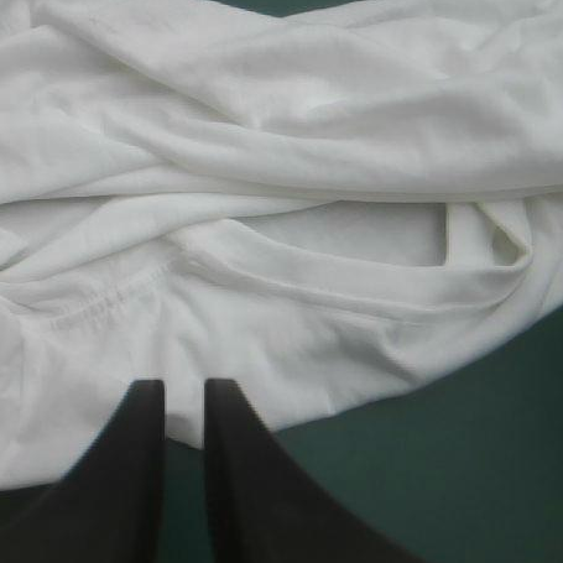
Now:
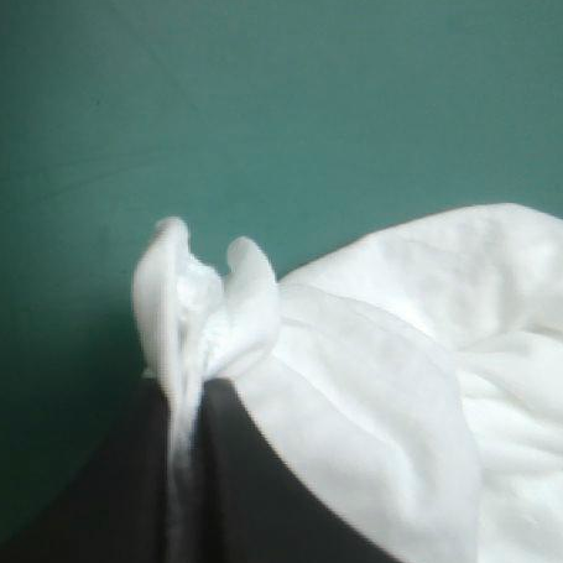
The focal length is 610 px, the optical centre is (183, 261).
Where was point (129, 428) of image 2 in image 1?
on the gripper
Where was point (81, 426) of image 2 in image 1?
out of view
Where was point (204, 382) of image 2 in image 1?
moved
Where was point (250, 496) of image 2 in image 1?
on the gripper
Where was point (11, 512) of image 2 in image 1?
out of view
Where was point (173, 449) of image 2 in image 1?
moved
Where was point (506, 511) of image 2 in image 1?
out of view
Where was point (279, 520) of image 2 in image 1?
on the gripper
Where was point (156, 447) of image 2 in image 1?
on the gripper
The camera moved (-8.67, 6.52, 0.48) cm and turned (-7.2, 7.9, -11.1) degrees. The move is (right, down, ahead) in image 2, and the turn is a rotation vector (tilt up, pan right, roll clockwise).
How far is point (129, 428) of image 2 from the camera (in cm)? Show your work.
Match in image 1: it moves with the camera, so can't triangulate
Depth by eye ≈ 9.5 cm
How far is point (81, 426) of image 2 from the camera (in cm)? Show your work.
Match in image 1: out of view, so can't triangulate
Depth by eye ≈ 23.5 cm
